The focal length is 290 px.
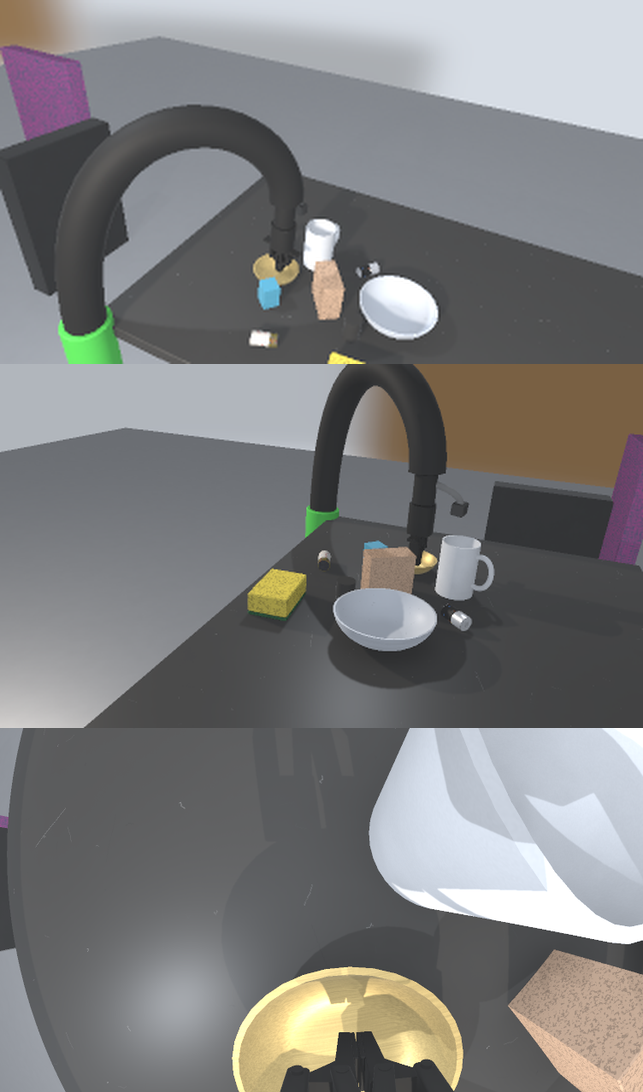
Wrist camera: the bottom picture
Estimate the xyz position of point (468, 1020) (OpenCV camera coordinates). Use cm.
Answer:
(7.9, 6.0, 13.7)

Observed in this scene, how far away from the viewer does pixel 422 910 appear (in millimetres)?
135

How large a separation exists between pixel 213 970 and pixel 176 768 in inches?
4.42

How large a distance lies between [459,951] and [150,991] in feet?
0.557

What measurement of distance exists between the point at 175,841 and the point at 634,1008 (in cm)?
22.3

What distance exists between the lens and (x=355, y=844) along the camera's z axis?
135 millimetres

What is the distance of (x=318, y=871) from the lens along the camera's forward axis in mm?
137

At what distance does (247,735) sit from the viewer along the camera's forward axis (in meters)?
0.134

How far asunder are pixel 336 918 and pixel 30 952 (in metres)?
0.241

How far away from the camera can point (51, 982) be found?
151 millimetres

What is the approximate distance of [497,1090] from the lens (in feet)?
0.456

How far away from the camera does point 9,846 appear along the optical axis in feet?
0.486

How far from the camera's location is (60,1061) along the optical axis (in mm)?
156

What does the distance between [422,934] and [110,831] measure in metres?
0.185

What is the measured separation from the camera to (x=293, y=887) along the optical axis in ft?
0.452

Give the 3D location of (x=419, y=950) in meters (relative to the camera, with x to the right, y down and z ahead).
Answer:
(0.047, 0.020, 0.136)

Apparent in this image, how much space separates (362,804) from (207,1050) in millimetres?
155

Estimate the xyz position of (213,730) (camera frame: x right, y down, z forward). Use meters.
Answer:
(-0.061, -0.099, 0.135)
